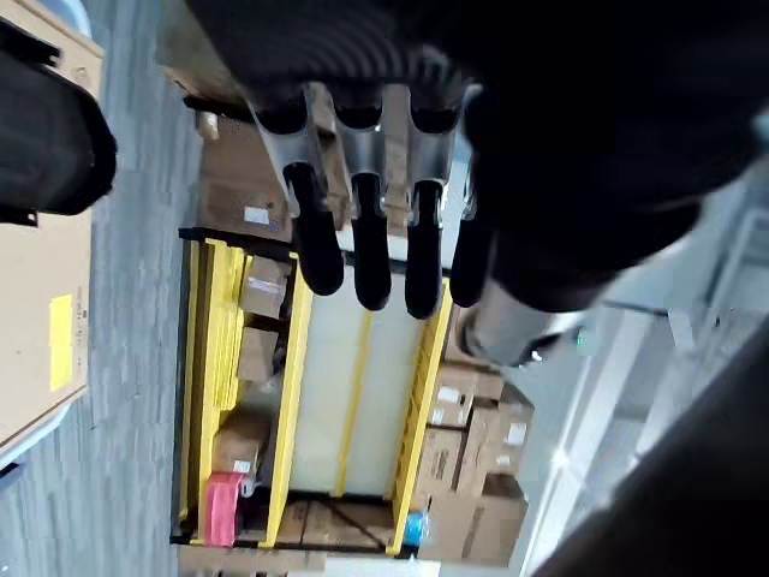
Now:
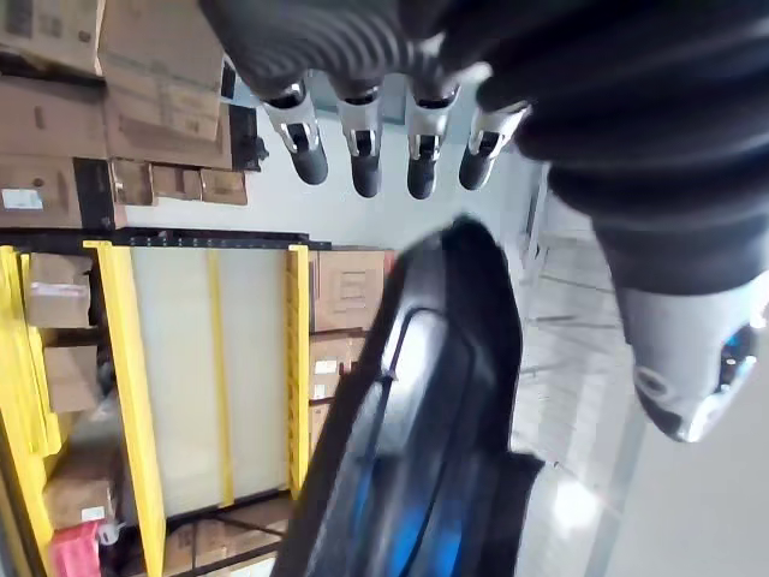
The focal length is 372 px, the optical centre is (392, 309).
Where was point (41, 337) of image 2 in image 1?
[244, 318]
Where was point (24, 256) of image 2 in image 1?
[249, 257]
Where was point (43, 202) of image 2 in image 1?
[270, 220]
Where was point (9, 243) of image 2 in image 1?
[241, 246]
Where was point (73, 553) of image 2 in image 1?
[221, 494]
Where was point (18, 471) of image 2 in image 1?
[205, 416]
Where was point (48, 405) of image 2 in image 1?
[235, 370]
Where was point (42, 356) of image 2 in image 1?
[241, 332]
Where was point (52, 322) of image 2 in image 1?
[254, 309]
